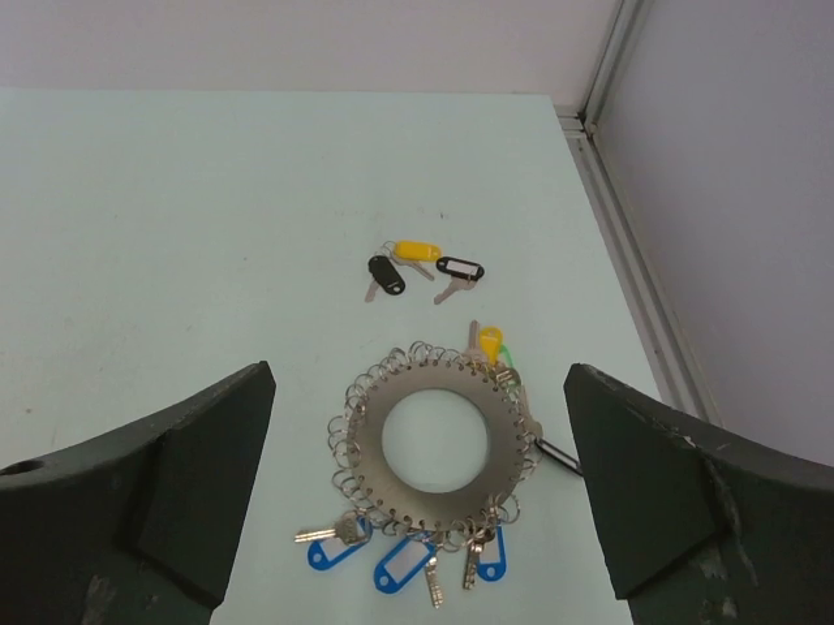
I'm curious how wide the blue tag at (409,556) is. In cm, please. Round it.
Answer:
about 2 centimeters
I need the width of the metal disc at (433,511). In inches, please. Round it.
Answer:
about 5 inches
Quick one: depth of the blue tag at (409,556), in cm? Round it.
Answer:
about 36 centimeters
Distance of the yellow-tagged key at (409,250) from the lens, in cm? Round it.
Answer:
about 52 centimeters
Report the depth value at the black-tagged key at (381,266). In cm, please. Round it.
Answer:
about 51 centimeters
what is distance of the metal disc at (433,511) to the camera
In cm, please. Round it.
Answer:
about 37 centimeters
